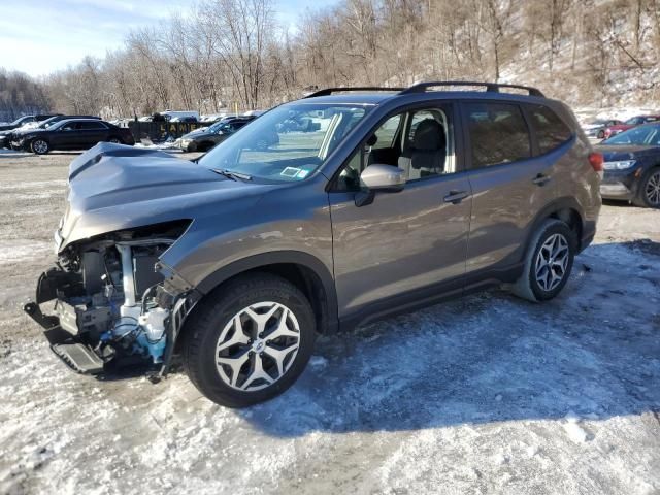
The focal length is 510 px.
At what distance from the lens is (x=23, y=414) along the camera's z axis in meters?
2.99

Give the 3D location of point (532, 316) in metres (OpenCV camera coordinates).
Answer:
(1.77, 0.60, 4.47)

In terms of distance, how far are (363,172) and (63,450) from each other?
227 cm

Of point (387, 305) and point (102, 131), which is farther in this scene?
point (102, 131)

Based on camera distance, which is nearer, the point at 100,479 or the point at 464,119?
the point at 100,479

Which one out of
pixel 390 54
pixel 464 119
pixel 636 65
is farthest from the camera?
pixel 390 54

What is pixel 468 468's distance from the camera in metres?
2.64

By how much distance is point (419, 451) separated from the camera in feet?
9.07

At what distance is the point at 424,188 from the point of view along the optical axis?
11.7 ft

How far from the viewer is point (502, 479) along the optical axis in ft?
8.40

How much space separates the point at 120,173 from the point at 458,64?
203 feet

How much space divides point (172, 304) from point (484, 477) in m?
1.82

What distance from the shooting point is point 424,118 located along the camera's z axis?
403 cm

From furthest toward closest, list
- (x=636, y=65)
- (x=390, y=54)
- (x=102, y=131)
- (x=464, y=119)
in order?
(x=390, y=54) → (x=636, y=65) → (x=102, y=131) → (x=464, y=119)

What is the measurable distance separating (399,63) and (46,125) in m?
45.3

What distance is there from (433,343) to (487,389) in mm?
653

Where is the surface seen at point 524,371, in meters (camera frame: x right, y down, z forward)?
(1.35, 0.86, 3.55)

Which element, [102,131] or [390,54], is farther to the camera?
[390,54]

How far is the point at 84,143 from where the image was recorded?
22.8 meters

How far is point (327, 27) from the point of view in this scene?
71250 mm

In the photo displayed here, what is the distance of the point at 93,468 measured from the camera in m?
2.59

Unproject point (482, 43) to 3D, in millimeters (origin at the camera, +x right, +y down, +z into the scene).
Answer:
(18644, -24964, 62875)

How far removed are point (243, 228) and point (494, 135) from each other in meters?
2.33
